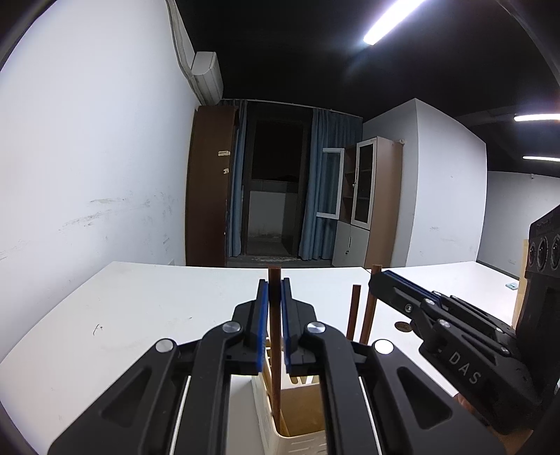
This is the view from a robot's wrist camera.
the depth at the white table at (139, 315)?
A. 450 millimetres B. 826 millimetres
A

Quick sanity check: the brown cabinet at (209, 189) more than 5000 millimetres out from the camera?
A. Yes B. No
B

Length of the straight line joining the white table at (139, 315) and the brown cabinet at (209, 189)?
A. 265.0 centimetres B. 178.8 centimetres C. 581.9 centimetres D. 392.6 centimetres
B

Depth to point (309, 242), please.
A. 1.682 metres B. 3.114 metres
B

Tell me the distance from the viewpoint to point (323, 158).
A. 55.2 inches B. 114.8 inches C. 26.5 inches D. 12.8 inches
B

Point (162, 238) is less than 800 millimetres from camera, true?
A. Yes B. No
B

